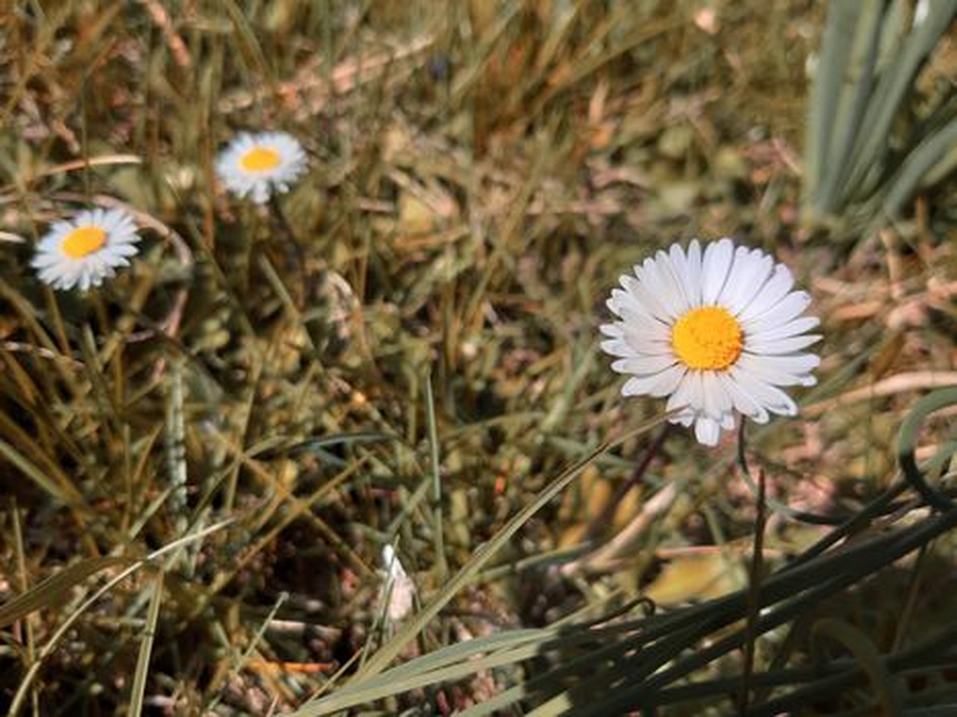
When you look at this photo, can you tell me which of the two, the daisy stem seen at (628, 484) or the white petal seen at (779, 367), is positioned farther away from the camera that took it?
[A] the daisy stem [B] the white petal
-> [A]
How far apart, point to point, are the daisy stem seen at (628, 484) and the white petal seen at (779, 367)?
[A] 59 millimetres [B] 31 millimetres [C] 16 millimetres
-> [B]
